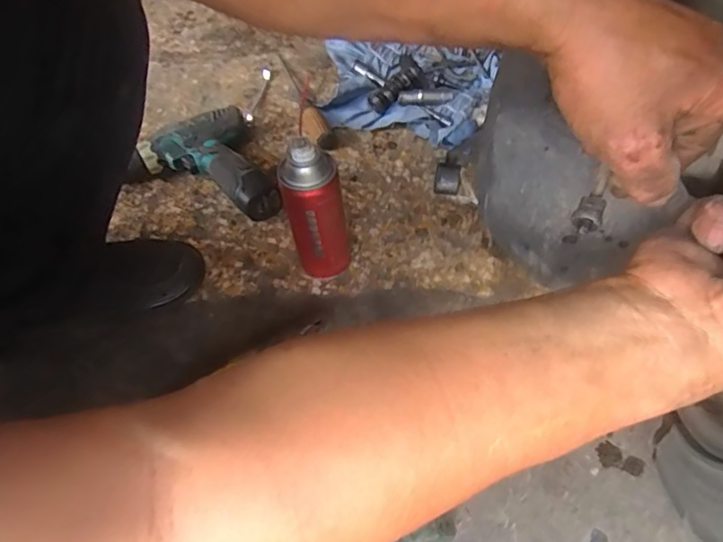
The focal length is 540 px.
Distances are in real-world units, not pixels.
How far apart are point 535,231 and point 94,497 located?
0.28m

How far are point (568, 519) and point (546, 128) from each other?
13.24 inches

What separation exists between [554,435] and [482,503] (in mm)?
291

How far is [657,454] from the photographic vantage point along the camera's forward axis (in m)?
0.43

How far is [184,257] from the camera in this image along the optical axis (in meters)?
0.61

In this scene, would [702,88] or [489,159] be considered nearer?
[702,88]

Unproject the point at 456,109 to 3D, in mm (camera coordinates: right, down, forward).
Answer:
(130, -220, 739)

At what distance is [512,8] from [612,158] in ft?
0.26

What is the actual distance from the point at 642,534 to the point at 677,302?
0.32m

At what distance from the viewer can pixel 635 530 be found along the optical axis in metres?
0.45

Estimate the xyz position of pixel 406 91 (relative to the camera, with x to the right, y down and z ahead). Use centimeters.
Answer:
(6.2, -24.9, 75.0)

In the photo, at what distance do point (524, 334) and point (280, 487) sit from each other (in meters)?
0.12

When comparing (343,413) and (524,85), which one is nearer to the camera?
(343,413)

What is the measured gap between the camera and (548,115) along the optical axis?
12.91 inches

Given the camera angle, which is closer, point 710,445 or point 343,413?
point 343,413

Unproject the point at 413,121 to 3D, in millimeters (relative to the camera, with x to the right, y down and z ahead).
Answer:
(72, -206, 743)

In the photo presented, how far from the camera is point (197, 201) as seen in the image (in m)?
0.70

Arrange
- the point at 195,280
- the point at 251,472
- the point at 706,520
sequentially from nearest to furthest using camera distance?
the point at 251,472
the point at 706,520
the point at 195,280

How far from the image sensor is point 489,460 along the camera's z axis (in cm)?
21.4

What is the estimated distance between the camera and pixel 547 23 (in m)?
0.24

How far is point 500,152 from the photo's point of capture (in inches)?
13.82

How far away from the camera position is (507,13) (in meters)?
0.24

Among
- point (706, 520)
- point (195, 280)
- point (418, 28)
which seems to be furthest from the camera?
point (195, 280)
